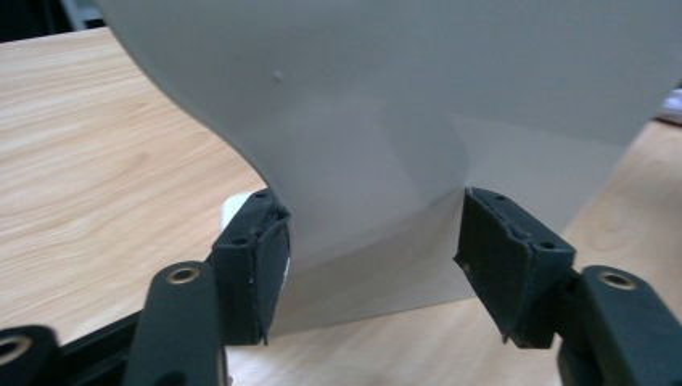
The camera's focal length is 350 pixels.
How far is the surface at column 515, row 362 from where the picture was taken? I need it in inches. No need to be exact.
Approx. 6 inches
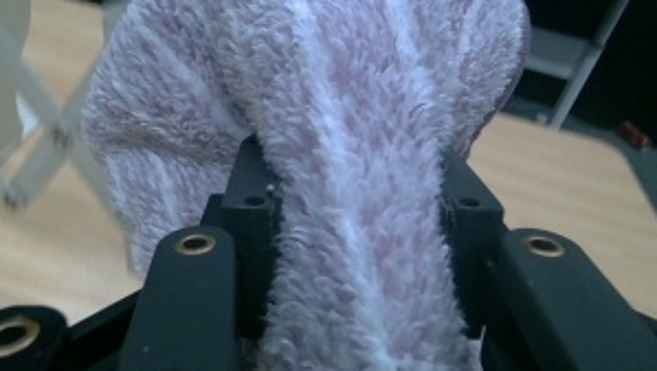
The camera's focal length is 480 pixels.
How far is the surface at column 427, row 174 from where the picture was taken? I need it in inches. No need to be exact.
Approx. 3 inches
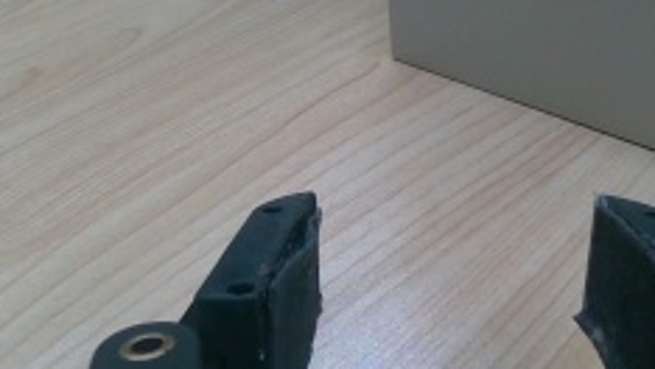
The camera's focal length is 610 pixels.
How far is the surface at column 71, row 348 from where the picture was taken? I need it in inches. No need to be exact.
Approx. 6 inches
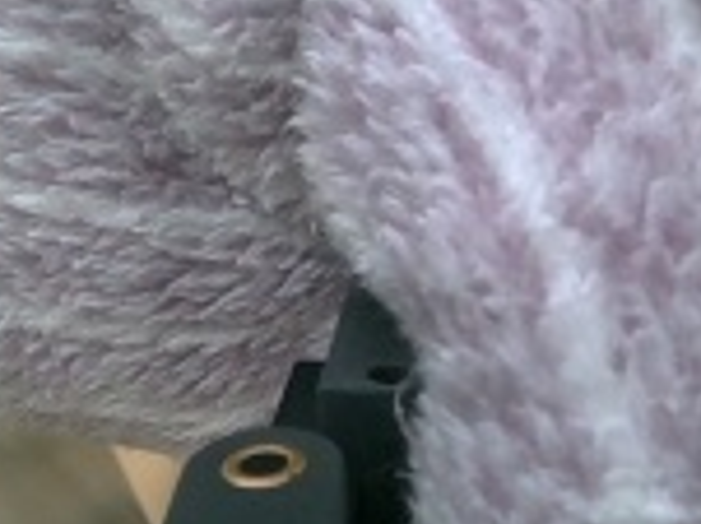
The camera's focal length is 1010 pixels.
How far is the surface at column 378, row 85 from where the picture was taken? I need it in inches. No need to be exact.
Approx. 3 inches
